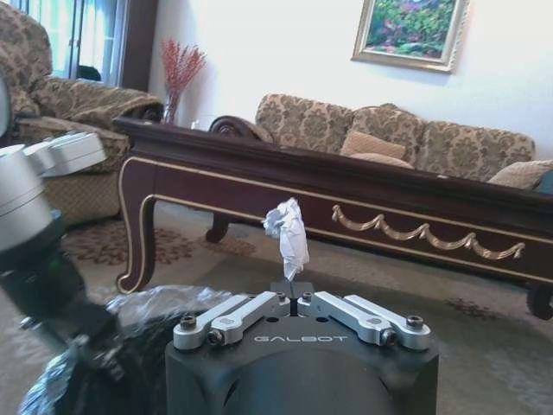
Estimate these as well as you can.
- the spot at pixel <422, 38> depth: 106.3 inches
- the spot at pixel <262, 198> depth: 35.5 inches
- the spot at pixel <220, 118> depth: 85.7 inches
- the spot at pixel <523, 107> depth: 103.5 inches
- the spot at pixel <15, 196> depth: 8.8 inches
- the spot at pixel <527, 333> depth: 50.4 inches
